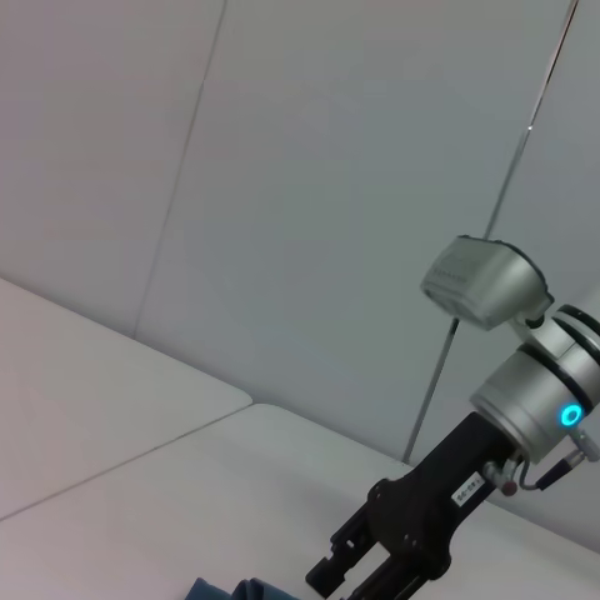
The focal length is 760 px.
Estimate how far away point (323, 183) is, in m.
0.874
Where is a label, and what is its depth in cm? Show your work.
Location: (473, 484)
Edge pixels: (456, 501), (481, 476)
Apparent size = sqrt((481 - 456)^2 + (501 - 476)^2) = 35 px
True size ≈ 2.2 cm
Depth = focal length * true size / apparent size = 760 * 2.2 / 35 = 47.8 cm
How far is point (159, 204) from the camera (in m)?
0.947
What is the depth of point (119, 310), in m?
0.981
